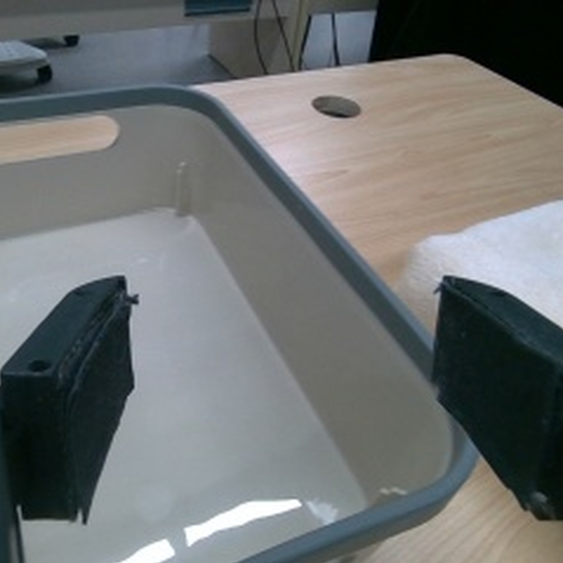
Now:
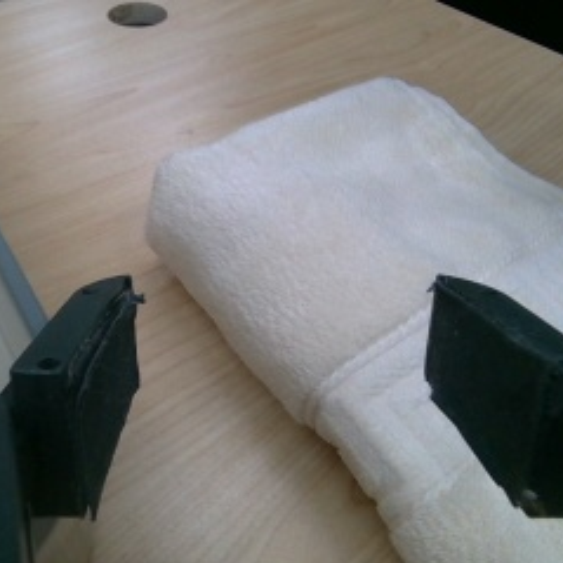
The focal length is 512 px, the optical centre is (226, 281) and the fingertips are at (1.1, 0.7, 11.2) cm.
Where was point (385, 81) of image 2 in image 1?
out of view
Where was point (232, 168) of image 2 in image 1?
[482, 256]
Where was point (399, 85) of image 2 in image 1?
out of view
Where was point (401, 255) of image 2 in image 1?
out of view
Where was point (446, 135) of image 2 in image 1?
out of view
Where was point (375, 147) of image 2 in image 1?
out of view
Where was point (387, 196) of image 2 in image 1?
out of view
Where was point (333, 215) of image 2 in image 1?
out of view
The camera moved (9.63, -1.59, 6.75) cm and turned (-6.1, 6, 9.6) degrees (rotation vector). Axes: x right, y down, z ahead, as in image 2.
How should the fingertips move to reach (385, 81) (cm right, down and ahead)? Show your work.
Same point in image 1: out of view, so can't triangulate
Depth by eye ≈ 26.2 cm
Right of the camera = (x - centre x) * depth / focal length = (385 - 226) * 26.2 / 512 = 8.1 cm
Down from the camera = (y - centre y) * depth / focal length = (81 - 281) * 26.2 / 512 = -10.2 cm
From the fingertips = (right, down, depth) - fingertips = (8.1, -10.2, 26.2) - (1.1, 0.7, 11.2) = (7.0, -10.9, 15.0) cm
Would the fingertips close on that exact spot? no
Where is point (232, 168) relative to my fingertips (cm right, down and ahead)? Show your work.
Same point in image 1: (482, 256)
Lens distortion: small
Corrected for the turn = (482, 256) rotated by (6.1, -6, -9.6) degrees = (410, 166)
Disparity in x = 410 - 232 = 178 px
Pixels from centre = 410 - 226 = 184 px
Depth = (focal length * move right - pixels from centre * move ahead) / disparity = (512 * 9.63 - 184 * 6.75) / 178 = (4930.56 - 1242) / 178 = 3688.56 / 178 = 20.7 cm
Right of the camera = (x - centre x) * depth / focal length = (232 - 226) * 20.7 / 512 = 0.2 cm
Down from the camera = (y - centre y) * depth / focal length = (168 - 281) * 20.7 / 512 = -4.6 cm
From the fingertips = (right, down, depth) - fingertips = (0.2, -4.6, 20.7) - (1.1, 0.7, 11.2) = (-0.9, -5.3, 9.5) cm
Would the fingertips close on that exact spot? no
